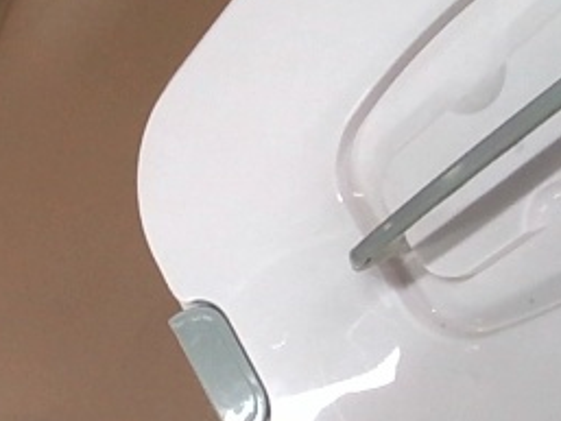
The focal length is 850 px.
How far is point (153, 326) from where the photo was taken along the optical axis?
607 mm

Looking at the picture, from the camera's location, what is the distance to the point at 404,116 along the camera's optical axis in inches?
11.94

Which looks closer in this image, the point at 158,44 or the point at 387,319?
the point at 387,319

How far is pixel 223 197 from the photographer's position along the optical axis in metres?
0.353

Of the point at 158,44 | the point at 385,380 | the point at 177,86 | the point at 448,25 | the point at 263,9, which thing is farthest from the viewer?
the point at 158,44

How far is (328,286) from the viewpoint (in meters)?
0.325

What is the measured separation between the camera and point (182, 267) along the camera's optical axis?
37.0 centimetres

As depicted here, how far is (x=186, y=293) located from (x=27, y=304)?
38.7cm

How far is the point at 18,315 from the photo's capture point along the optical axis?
72.0cm

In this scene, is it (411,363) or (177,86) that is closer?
(411,363)

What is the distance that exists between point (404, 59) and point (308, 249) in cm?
7.8

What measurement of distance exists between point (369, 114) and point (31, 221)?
455 mm

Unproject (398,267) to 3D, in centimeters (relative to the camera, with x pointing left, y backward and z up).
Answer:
(-4.2, -30.7, -2.1)

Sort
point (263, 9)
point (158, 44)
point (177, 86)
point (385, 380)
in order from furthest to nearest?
point (158, 44) > point (177, 86) > point (263, 9) > point (385, 380)

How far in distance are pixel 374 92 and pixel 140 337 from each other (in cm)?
36.2

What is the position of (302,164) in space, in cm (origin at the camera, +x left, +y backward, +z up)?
(-0.8, -32.9, 1.7)

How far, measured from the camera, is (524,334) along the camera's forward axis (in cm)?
27.8

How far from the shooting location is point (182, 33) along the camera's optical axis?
1.874ft

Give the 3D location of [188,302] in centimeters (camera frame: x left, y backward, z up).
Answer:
(4.1, -37.0, -4.1)

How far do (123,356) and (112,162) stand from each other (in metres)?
0.147

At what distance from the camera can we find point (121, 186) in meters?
0.620

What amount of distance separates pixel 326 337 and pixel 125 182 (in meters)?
0.325

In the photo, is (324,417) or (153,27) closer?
(324,417)
